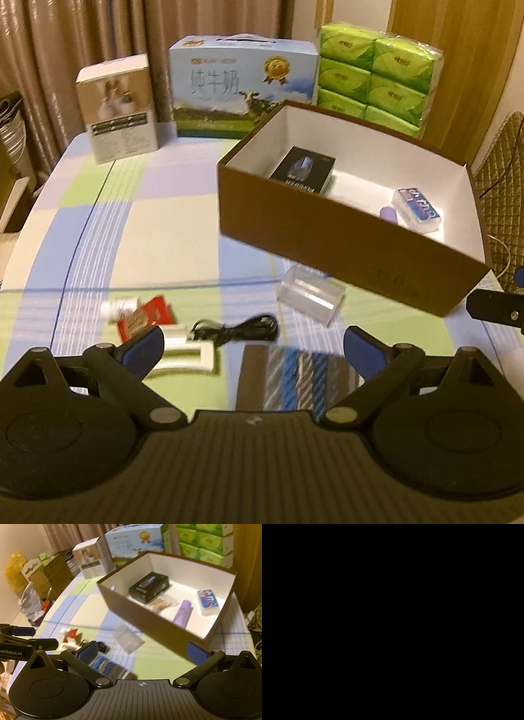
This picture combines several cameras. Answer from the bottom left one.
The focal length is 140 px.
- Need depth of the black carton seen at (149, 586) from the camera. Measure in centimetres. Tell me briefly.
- Somewhere near 44.4 cm.
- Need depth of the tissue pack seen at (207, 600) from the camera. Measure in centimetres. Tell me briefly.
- Somewhere near 36.4 cm.
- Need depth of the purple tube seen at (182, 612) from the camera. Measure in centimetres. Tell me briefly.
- Somewhere near 36.7 cm.
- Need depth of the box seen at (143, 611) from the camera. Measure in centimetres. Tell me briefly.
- Somewhere near 28.5 cm.
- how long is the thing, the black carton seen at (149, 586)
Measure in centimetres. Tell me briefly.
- Roughly 14.0 cm.
